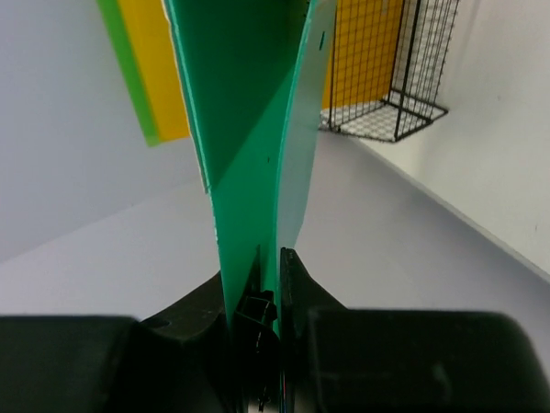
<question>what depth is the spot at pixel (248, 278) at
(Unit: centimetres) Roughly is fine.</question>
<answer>11</answer>
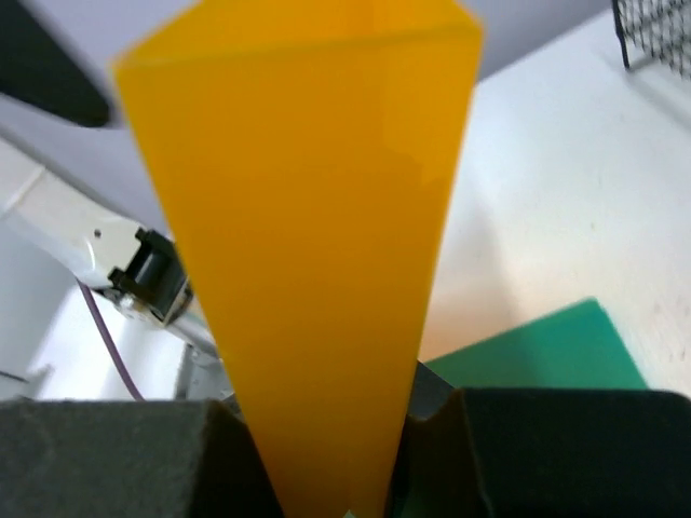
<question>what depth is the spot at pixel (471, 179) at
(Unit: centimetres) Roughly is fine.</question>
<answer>46</answer>
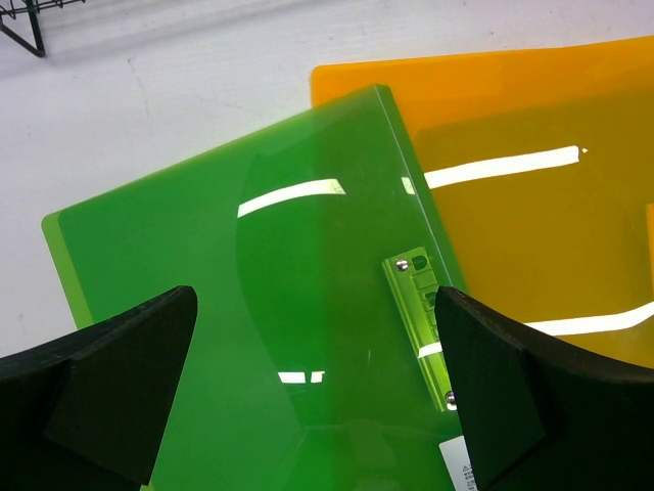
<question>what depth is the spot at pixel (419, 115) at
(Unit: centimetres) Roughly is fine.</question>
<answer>26</answer>
